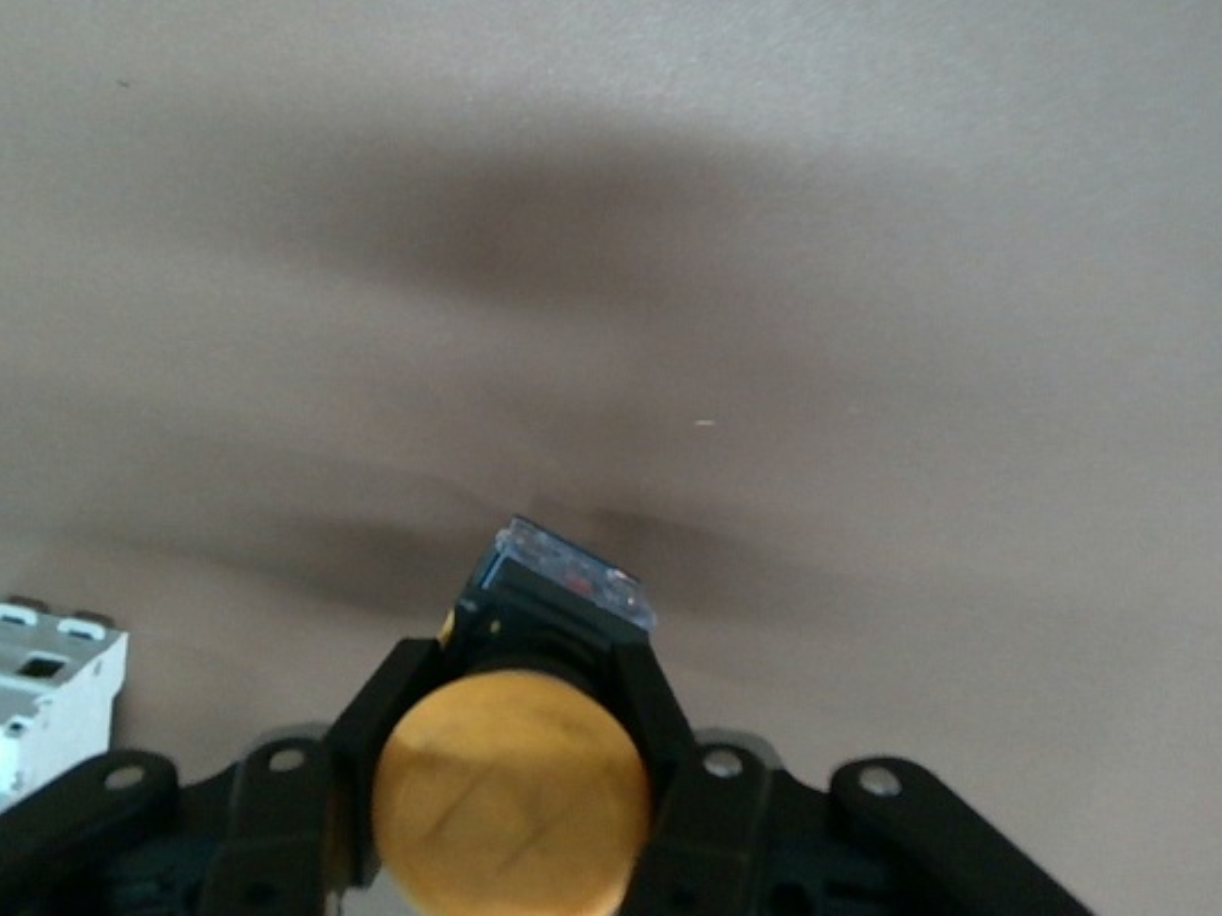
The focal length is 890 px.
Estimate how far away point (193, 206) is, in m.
0.191
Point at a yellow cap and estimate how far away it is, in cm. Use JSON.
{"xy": [508, 780], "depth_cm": 11.9}
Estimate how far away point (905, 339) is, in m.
0.193
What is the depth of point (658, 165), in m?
0.185
